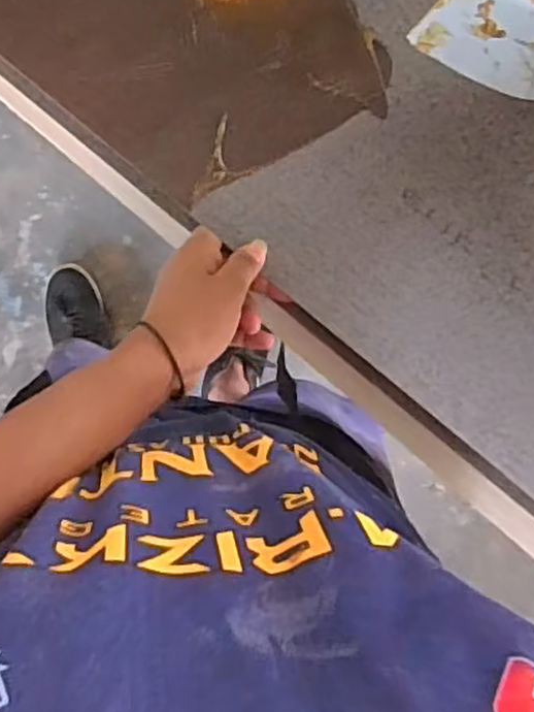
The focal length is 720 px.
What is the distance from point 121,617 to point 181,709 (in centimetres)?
4.5

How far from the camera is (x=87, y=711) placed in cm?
23.2

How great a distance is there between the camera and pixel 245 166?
0.519 metres

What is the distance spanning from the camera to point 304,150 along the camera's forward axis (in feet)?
1.730

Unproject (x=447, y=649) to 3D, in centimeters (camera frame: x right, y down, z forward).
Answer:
(6.1, 9.6, 27.0)

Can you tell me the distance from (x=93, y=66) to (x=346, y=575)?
0.385m

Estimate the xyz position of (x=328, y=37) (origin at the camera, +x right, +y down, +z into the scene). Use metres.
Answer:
(0.047, -0.244, 0.517)

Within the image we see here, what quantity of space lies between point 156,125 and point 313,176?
123 millimetres

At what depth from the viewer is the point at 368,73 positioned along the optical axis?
524 millimetres

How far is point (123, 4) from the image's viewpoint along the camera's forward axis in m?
0.505

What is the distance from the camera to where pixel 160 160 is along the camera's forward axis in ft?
1.639

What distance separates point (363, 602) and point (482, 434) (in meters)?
0.280

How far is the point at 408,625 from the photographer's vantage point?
28.0cm

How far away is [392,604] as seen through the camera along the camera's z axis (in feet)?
0.950

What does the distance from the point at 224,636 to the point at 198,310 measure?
22.0 cm

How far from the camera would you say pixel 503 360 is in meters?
0.548

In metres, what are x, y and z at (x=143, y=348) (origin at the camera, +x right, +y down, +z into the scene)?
(-0.075, -0.009, 0.445)
